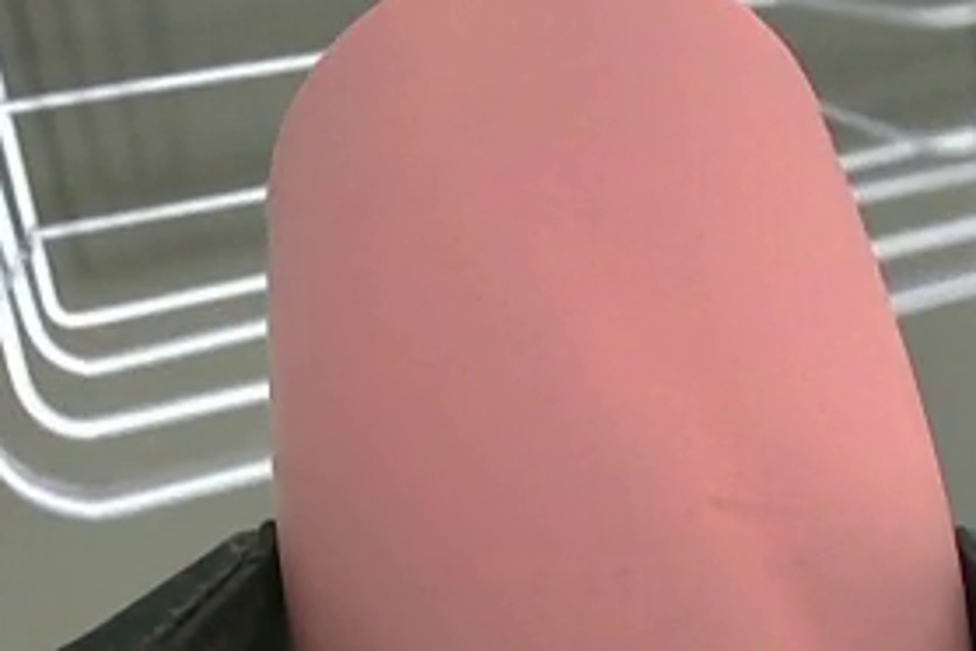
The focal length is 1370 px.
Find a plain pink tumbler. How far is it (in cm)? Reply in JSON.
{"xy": [613, 526], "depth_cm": 11.0}
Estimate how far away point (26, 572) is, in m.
0.352
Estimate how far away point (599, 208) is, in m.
0.129
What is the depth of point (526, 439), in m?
0.115
